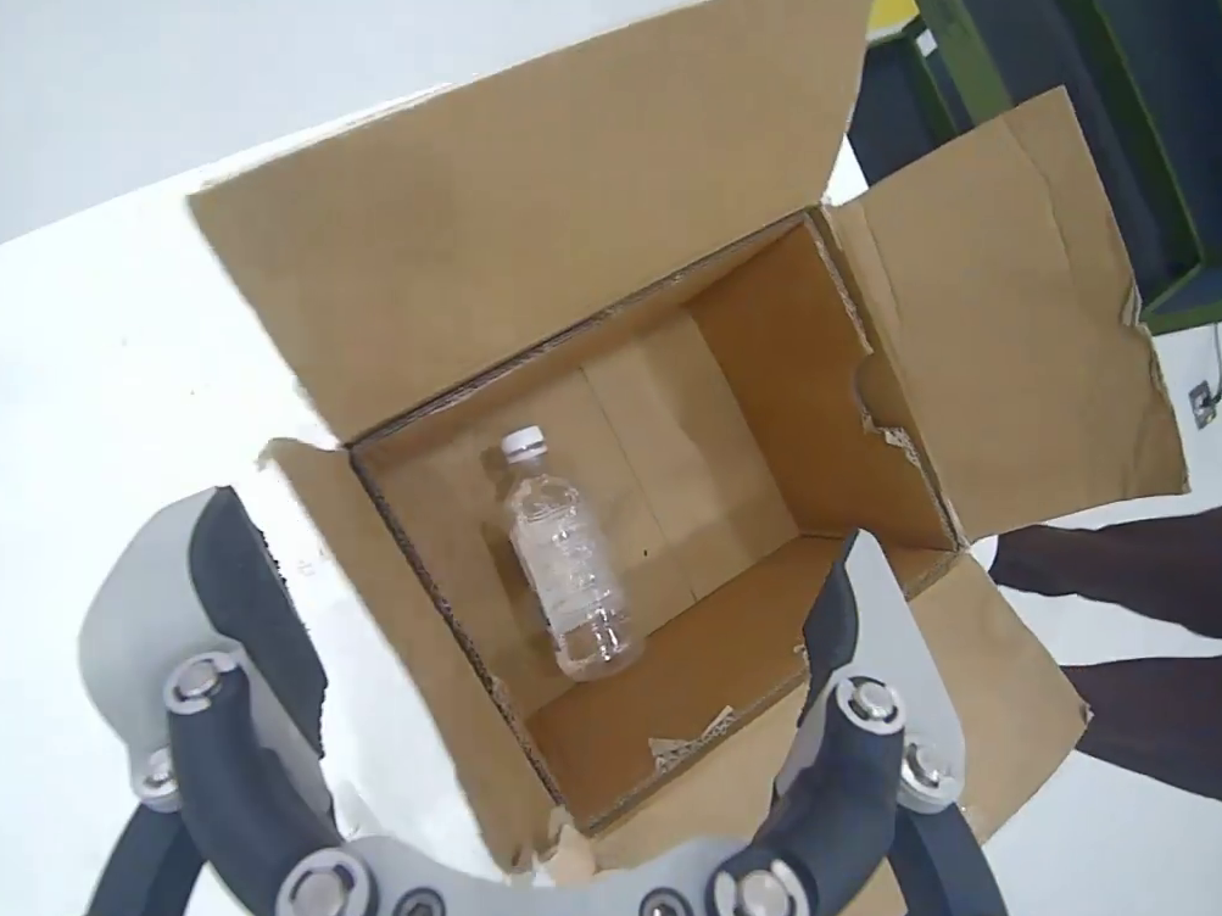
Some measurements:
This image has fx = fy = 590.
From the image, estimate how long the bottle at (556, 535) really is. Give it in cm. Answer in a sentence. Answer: At full length, the bottle at (556, 535) measures close to 18 cm.
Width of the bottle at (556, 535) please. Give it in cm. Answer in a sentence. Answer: The real width of the bottle at (556, 535) is roughly 6 cm.
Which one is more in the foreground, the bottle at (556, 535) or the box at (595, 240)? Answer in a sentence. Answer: When the bottle at (556, 535) and the box at (595, 240) are compared by distance to the camera, the closer is the box.
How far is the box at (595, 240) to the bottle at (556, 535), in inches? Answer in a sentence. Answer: Going straight from the box at (595, 240) to the bottle at (556, 535) covers 8 in.
